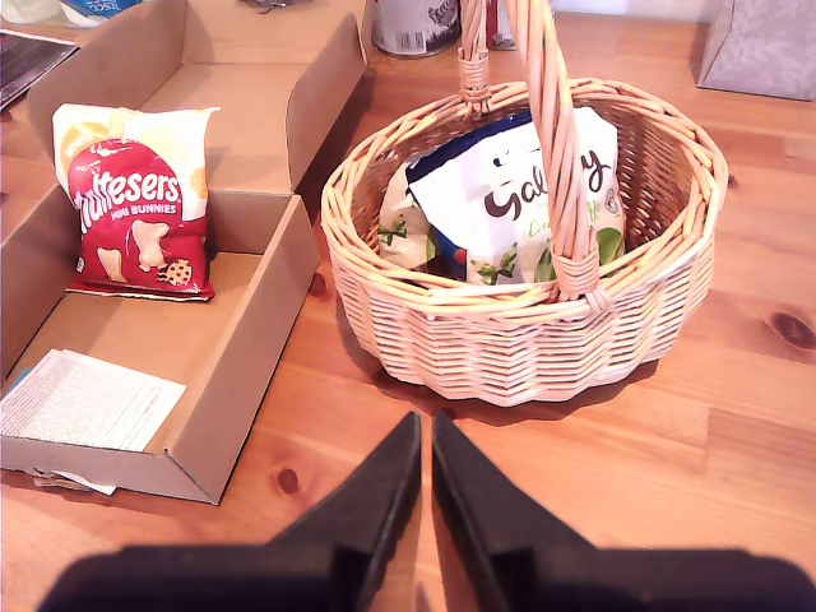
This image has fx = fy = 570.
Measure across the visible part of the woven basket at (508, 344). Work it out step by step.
Real span ≈ 22.3 cm
Opposite edges: (411, 381), (632, 87)
Span in pixels = sqrt((632 - 411)^2 + (381 - 87)^2) = 368 px
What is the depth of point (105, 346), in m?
0.424
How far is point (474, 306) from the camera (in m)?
0.269
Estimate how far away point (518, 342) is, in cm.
28.7
